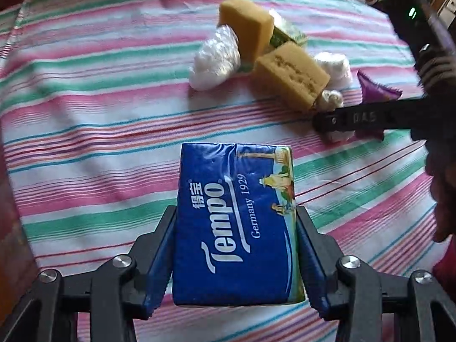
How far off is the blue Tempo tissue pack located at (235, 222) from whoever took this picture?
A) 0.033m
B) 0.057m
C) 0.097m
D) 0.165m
C
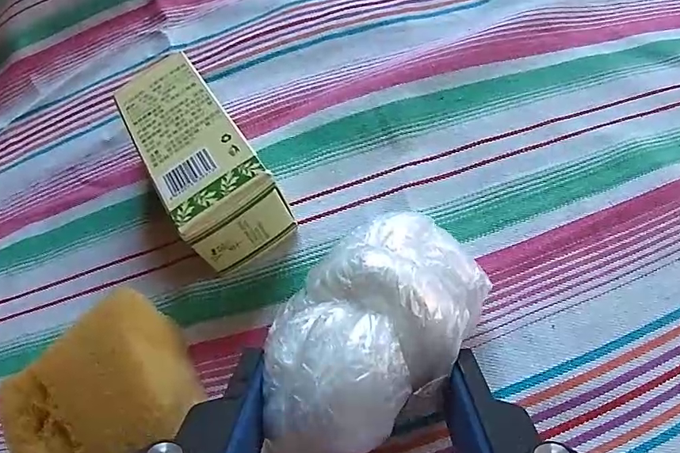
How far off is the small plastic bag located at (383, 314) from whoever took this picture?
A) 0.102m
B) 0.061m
A
